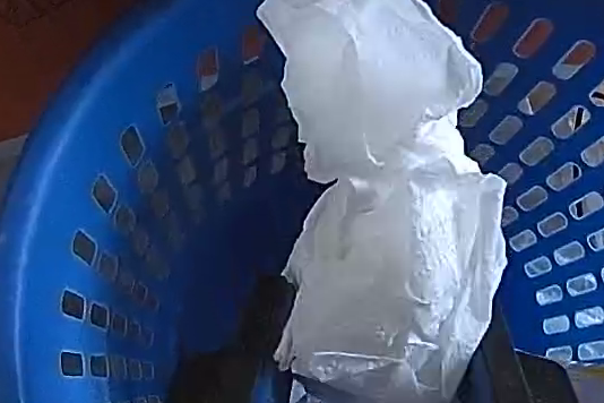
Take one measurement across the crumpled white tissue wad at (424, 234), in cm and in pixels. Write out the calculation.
True span ≈ 3.1 cm
Endpoints: (298, 238), (502, 232)
Span in pixels = sqrt((502 - 298)^2 + (238 - 232)^2) = 204 px
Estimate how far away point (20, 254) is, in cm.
15.2
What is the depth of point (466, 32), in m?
0.261
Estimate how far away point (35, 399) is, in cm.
14.6
